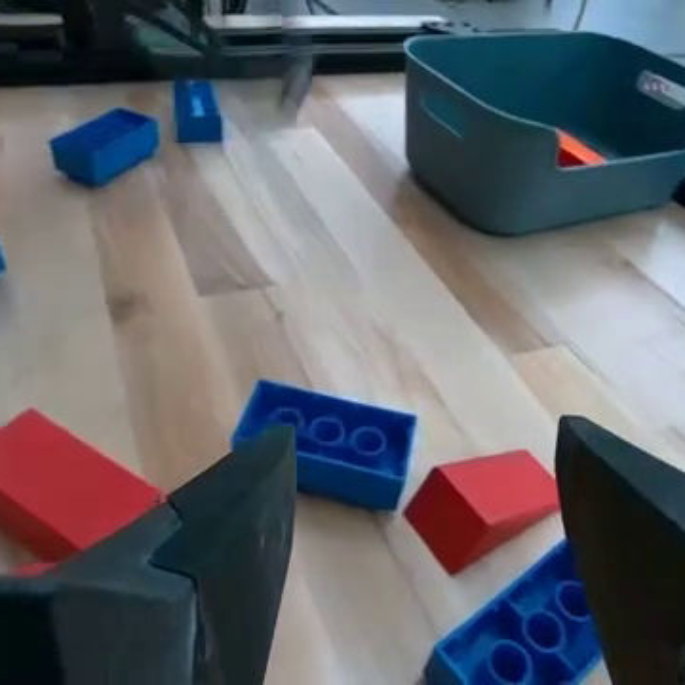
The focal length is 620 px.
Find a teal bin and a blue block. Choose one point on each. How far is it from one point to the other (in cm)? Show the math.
Teal bin: pixel (501, 86), depth ≈ 46.4 cm
Blue block: pixel (352, 436), depth ≈ 23.0 cm
Offset across the image ≈ 25.5 cm
Depth offset = 46.4 - 23.0 = 23.4 cm
Straight-line distance = √(offset across the image² + depth offset²) = √(25.5² + 23.4²) = 34.6 cm
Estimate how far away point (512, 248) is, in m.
0.381
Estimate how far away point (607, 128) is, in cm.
49.4
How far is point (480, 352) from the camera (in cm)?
30.7
